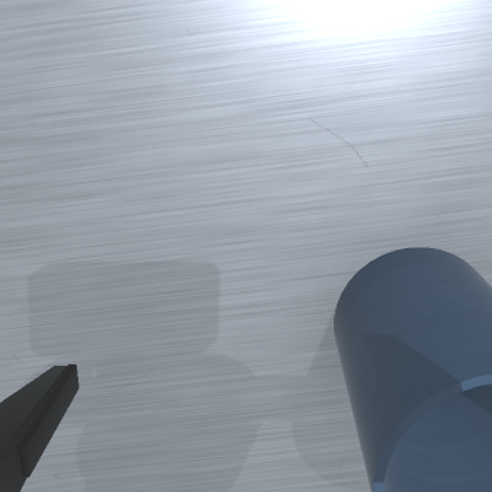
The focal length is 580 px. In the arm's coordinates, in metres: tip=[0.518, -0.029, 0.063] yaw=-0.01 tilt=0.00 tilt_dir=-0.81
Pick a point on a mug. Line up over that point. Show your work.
Mug: at (449, 346)
Where the gripper would land: (291, 181)
Offset right in the image ≈ 0.045 m
Offset up in the image ≈ -0.034 m
Image right, in the arm's axes = (cos(yaw), sin(yaw)) = (cos(-0.01), sin(-0.01)) = (1.000, -0.010)
Image up, in the arm's axes = (-sin(yaw), cos(yaw)) = (0.010, 1.000)
Move = offset right · image right + offset up · image up = 0.045 · (1.000, -0.010) + (-0.034) · (0.010, 1.000) = (0.045, -0.034) m
Target = tip + move = (0.518, -0.029) + (0.045, -0.034) = (0.563, -0.063) m
Length of the move = √(0.045² + (-0.034)²) = 0.056 m
Lined up before moving (within 0.02 m)? 0.056 ≥ 0.02, so no
